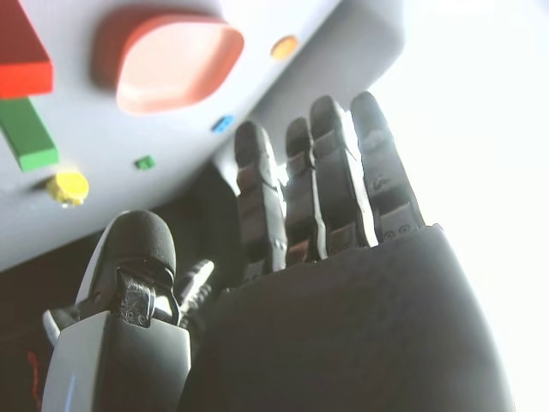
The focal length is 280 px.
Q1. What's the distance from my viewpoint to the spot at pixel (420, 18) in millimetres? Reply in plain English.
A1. The spot at pixel (420, 18) is at a depth of 388 millimetres.

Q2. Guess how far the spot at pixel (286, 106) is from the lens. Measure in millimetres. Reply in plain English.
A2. Relative to the camera, the spot at pixel (286, 106) sits at a depth of 524 millimetres.

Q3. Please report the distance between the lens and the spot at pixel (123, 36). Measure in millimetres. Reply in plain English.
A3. The distance between the camera and the spot at pixel (123, 36) comes out to 244 millimetres.

